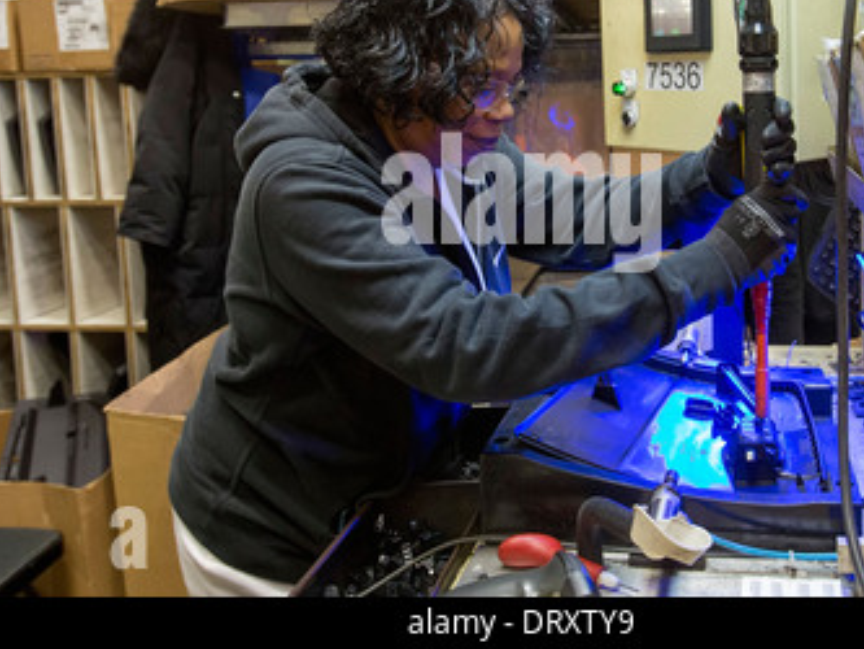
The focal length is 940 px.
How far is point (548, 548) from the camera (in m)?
0.924
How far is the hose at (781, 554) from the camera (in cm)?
94.9
